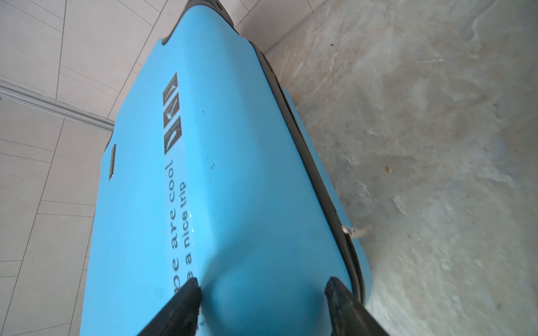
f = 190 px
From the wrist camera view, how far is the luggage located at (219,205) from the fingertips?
43 mm

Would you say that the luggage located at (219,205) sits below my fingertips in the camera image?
no

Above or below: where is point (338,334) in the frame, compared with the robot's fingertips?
below

